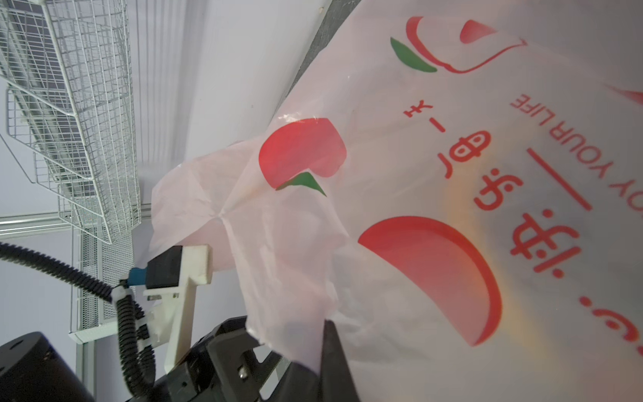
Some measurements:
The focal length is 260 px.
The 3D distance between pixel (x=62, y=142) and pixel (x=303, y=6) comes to 18.2 inches.
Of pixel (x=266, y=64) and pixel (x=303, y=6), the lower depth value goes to pixel (x=303, y=6).
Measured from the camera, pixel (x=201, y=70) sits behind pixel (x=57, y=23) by 10.3 inches.
